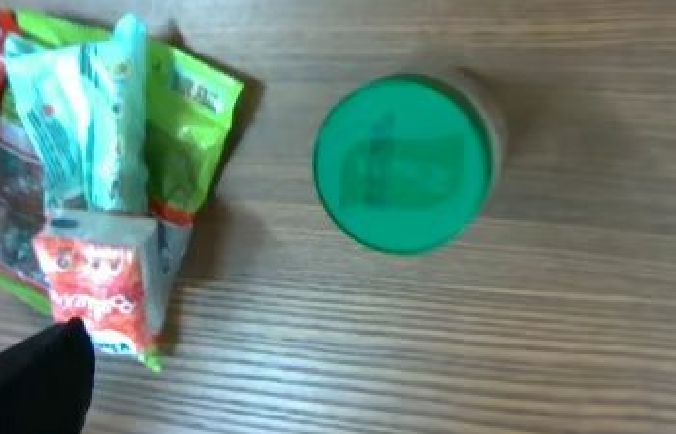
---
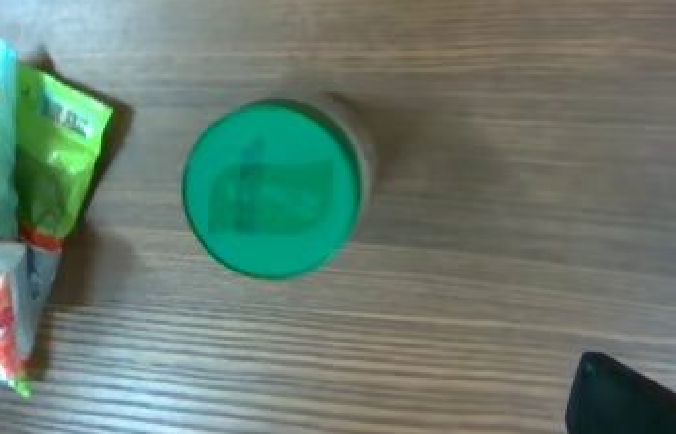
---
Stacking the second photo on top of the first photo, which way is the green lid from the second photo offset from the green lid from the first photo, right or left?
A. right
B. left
B
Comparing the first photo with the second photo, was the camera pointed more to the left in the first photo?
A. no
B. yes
B
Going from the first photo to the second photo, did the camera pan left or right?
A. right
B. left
A
